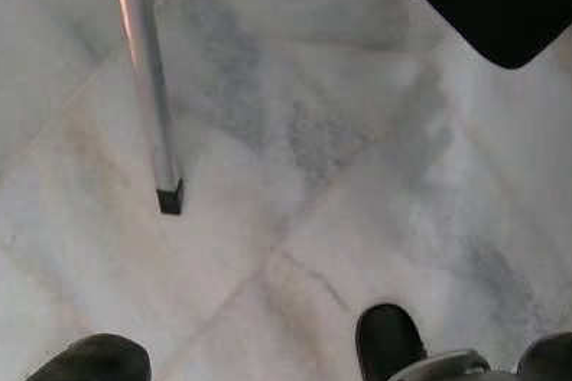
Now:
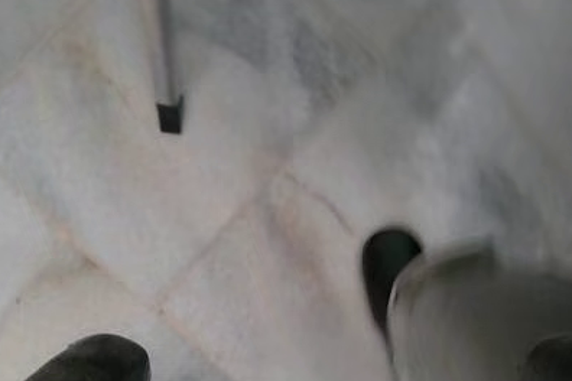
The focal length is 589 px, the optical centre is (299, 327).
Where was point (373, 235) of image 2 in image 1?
[368, 312]
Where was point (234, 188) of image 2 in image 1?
[232, 267]
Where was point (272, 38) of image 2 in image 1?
[268, 121]
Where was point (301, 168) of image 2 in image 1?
[297, 247]
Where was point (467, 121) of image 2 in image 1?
[459, 200]
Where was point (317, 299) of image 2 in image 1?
[313, 373]
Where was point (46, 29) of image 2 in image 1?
[50, 116]
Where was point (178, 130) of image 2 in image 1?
[178, 211]
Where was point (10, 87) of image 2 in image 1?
[16, 172]
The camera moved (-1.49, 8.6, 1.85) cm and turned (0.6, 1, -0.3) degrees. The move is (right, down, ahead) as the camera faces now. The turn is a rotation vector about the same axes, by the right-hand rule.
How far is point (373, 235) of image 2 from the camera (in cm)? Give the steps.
Match in image 1: (368, 312)
Lens distortion: small
With the camera's turn undone = (368, 312) rotated by (-0.6, -1, 0.3) degrees = (358, 319)
Disparity in y = 319 − 235 = 84 px
Pixels from centre = 319 − 327 = -8 px
Depth = (focal length × move down − pixels from centre × move ahead) ÷ disparity = (589 × 8.6 − (-8) × 1.85) ÷ 84 = (5065.4 − (-14.8)) ÷ 84 = 5080.2 ÷ 84 = 60.5 cm
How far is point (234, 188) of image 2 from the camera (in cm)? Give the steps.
Match in image 1: (232, 267)
Lens distortion: small
With the camera's turn undone = (232, 267) rotated by (-0.6, -1, 0.3) degrees = (222, 273)
Disparity in y = 273 − 188 = 85 px
Pixels from centre = 273 − 327 = -54 px
Depth = (focal length × move down − pixels from centre × move ahead) ÷ disparity = (589 × 8.6 − (-54) × 1.85) ÷ 85 = (5065.4 − (-99.9)) ÷ 85 = 5165.3 ÷ 85 = 60.8 cm
